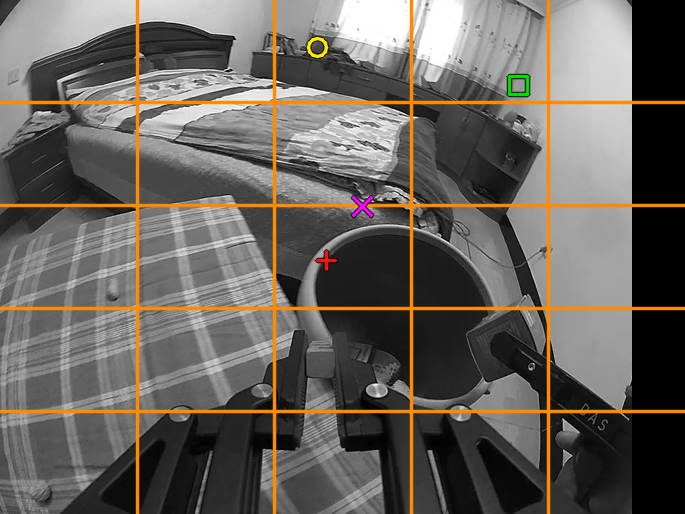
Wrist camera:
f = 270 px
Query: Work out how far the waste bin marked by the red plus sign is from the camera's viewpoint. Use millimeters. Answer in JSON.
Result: {"estimate_mm": 295}
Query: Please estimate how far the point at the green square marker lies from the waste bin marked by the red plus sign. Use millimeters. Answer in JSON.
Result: {"estimate_mm": 3374}
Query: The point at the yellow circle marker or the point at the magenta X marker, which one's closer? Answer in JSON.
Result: {"estimate": "point at the magenta X marker"}
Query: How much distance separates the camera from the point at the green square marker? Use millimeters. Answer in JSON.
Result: {"estimate_mm": 1905}
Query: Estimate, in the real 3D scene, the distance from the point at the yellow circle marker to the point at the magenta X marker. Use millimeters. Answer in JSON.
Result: {"estimate_mm": 3029}
